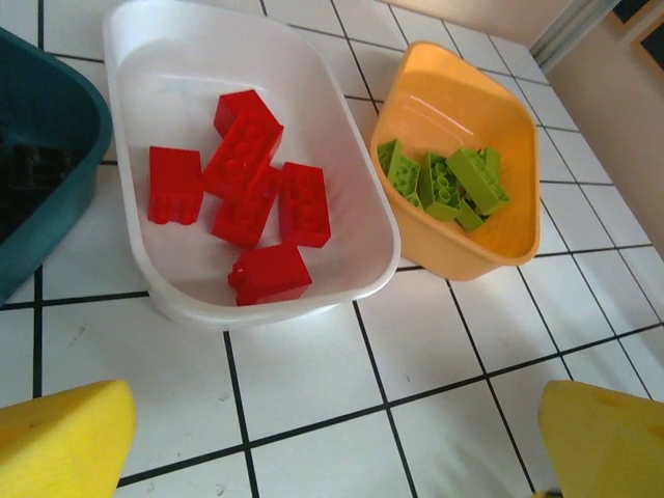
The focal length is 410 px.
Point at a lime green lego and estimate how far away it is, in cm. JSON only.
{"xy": [490, 155], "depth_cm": 42.5}
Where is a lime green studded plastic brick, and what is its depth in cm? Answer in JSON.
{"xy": [467, 165], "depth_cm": 37.3}
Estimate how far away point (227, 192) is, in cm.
26.7
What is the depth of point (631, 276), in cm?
49.5
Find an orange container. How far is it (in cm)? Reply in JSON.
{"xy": [443, 108], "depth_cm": 47.0}
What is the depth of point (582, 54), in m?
0.692
